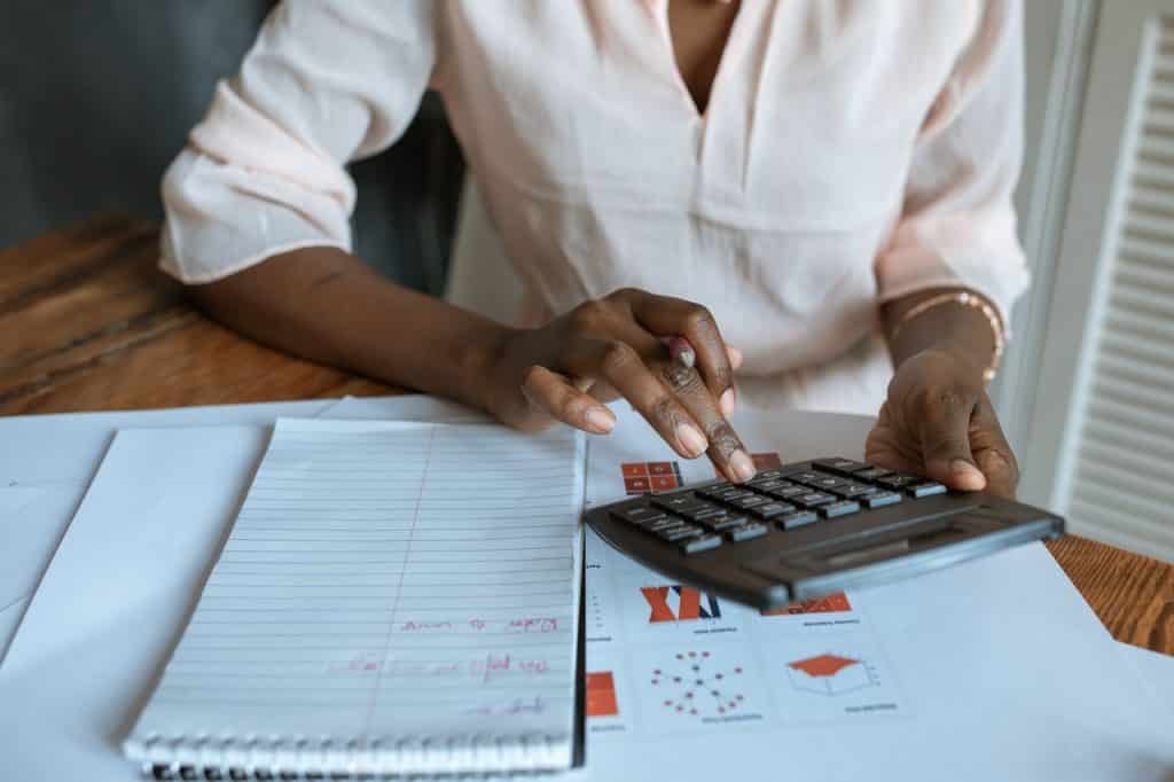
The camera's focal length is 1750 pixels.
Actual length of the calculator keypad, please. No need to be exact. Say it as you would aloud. One hundred twenty-four millimetres
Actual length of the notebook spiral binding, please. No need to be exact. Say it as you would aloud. One hundred forty-two millimetres
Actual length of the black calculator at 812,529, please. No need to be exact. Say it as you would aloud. One hundred sixty-six millimetres
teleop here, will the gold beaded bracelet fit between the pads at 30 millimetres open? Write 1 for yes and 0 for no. 0
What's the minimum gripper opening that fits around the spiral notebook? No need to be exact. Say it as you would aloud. One hundred forty-four millimetres
